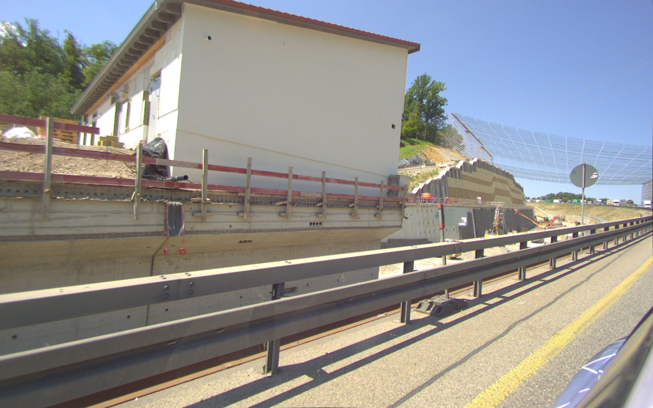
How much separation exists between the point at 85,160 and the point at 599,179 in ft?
48.5

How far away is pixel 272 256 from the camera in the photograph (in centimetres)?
1181

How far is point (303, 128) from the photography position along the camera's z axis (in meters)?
11.9

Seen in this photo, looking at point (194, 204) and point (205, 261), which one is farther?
point (205, 261)

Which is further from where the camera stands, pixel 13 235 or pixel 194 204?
pixel 194 204

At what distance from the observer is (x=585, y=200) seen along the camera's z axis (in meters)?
10.9

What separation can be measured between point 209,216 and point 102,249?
2520 mm

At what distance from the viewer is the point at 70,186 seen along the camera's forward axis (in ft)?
23.2

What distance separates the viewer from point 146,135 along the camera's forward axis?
1155 cm

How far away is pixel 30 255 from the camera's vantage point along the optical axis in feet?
23.6

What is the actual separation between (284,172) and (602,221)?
34.0 ft

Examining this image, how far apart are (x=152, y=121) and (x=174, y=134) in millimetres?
2867

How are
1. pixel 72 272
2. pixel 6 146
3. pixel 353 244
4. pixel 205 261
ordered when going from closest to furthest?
pixel 6 146
pixel 72 272
pixel 205 261
pixel 353 244

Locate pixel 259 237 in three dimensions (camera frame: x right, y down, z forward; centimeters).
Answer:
(-197, 114, 1057)

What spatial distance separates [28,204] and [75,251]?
1435 mm

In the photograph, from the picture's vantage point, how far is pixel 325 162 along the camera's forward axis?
12685 mm

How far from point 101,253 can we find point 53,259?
915mm

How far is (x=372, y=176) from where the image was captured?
47.8 feet

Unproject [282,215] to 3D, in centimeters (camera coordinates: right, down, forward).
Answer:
(-127, 47, 1069)

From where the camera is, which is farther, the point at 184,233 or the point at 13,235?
the point at 184,233

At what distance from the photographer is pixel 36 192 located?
6743mm

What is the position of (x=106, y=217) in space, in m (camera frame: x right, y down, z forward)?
(-4.81, 0.38, 7.53)

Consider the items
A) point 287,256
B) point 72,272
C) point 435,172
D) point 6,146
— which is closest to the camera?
point 6,146
